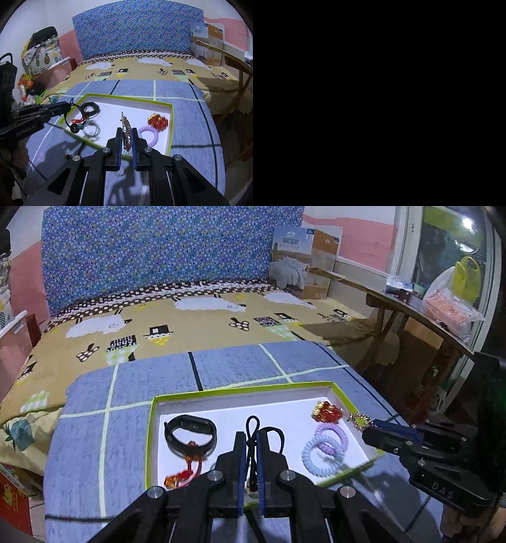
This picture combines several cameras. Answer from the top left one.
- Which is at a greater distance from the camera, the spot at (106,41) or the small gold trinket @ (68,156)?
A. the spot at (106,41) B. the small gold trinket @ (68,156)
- A
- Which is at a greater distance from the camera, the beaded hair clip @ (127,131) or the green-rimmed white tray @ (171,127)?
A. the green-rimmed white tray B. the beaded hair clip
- A
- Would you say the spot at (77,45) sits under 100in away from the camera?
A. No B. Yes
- B
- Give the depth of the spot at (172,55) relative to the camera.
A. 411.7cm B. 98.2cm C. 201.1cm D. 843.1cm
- B
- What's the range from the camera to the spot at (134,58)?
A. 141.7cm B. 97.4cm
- B
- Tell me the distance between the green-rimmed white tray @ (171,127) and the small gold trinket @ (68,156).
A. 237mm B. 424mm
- A
